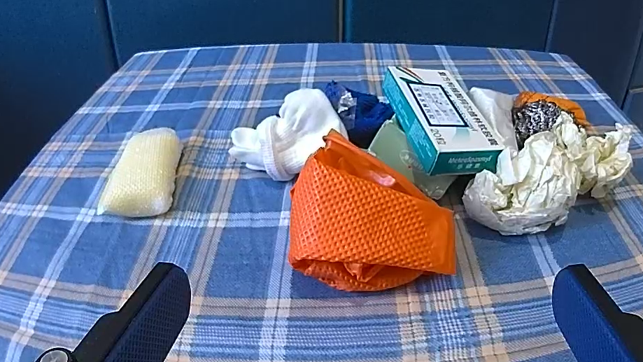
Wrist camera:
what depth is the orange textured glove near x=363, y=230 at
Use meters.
0.203
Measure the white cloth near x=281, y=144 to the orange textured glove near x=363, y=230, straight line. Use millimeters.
108
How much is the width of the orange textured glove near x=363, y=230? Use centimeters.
8.0
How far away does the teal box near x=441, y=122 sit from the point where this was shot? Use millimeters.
259
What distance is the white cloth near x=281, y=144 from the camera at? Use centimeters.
28.5
